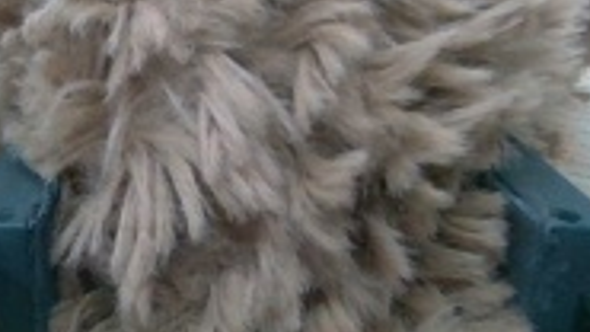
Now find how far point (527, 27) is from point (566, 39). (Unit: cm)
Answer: 0.6 centimetres.
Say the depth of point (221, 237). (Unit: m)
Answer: 0.075 metres.
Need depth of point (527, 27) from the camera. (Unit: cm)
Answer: 8.2 centimetres.
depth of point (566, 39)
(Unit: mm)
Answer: 85 millimetres.
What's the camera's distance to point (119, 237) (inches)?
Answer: 2.9 inches.
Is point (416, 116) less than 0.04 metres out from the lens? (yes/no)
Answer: No.
